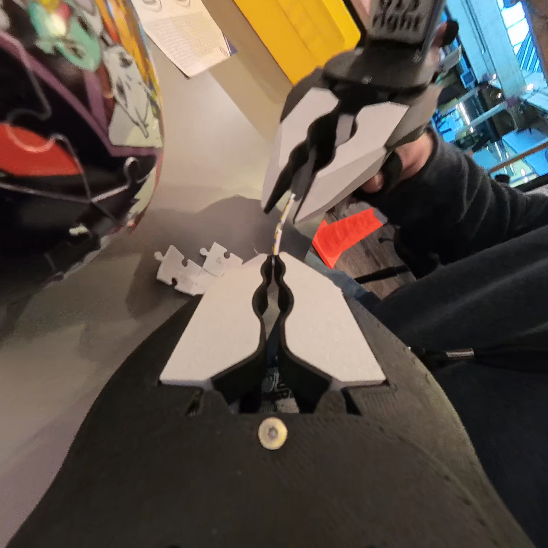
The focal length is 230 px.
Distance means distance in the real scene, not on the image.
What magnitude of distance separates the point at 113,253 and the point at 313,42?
451 mm

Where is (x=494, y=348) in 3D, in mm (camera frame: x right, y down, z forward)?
(154, 52, 160)

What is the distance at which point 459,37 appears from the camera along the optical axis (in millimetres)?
3773

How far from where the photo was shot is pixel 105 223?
0.211 ft

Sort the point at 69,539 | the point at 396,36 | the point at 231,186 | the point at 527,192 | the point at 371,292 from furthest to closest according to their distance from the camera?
the point at 527,192, the point at 371,292, the point at 231,186, the point at 396,36, the point at 69,539

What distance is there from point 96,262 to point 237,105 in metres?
0.257

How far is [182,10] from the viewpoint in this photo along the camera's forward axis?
0.269 m

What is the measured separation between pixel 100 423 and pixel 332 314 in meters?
0.072

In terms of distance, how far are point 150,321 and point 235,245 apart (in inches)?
3.77

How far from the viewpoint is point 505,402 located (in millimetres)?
137

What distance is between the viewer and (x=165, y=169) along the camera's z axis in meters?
0.185

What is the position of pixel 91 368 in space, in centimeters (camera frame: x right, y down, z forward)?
(-9.3, 4.8, 11.7)

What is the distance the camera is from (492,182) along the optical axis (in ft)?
0.947

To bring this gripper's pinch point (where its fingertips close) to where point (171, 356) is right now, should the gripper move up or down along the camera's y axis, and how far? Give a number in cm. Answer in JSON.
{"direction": "down", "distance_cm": 3.5}

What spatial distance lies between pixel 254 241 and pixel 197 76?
195mm

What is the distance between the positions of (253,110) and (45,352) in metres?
0.329

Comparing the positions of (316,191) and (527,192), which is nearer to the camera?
(316,191)

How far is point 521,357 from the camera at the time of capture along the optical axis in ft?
0.484

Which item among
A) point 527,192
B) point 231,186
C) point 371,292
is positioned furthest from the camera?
point 527,192

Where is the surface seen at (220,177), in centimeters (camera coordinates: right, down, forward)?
(-5.2, -9.4, 22.3)

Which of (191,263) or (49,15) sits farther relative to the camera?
(191,263)

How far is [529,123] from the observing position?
4483mm

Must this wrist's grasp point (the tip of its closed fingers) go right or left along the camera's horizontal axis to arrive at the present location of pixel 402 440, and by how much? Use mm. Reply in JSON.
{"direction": "right", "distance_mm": 27}

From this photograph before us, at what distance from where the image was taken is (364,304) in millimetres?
331

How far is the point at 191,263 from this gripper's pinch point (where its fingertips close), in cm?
6.6

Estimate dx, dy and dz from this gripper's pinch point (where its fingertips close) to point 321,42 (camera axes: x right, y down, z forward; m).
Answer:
(0.074, -0.355, 0.220)

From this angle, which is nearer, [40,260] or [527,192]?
[40,260]
